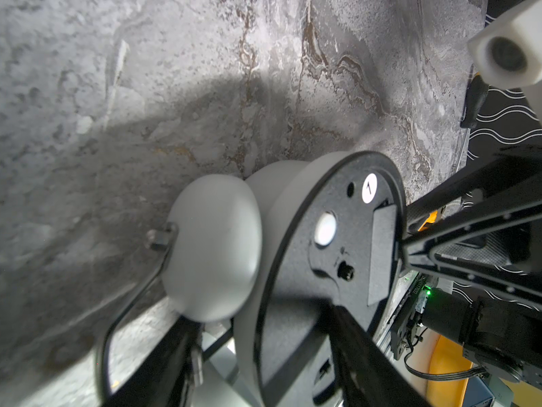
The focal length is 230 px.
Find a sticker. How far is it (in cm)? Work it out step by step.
Position in the image: (370, 185)
Opposite edges: (366, 203), (372, 173)
Apparent size = sqrt((372 - 366)^2 + (203 - 173)^2) = 31 px
Actual size: about 1.3 cm
Depth = focal length * actual size / apparent size = 230 * 1.3 / 31 = 9.6 cm
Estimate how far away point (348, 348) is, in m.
0.075
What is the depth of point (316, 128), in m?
0.146
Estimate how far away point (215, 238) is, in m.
0.069
